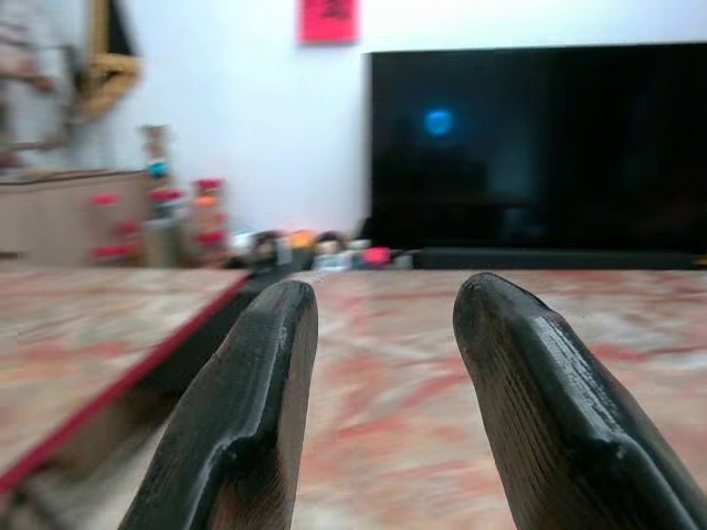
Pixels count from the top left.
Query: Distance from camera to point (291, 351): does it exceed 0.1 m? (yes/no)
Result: no
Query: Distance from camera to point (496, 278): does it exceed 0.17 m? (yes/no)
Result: no
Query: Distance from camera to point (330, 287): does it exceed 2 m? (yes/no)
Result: no
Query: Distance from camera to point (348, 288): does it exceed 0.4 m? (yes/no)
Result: yes
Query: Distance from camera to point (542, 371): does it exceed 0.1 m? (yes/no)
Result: no
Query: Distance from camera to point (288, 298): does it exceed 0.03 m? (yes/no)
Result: yes
